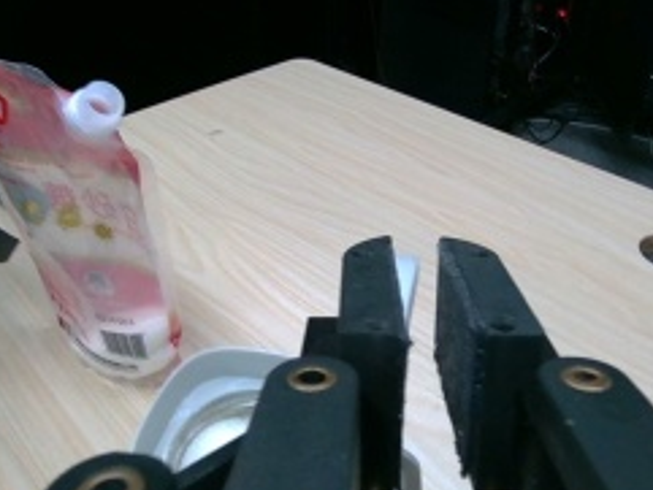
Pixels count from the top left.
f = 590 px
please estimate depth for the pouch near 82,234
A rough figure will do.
0.31 m

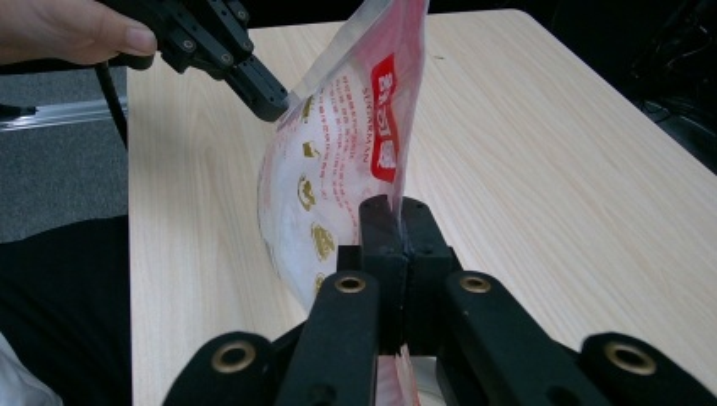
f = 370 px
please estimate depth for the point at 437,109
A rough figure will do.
0.43 m

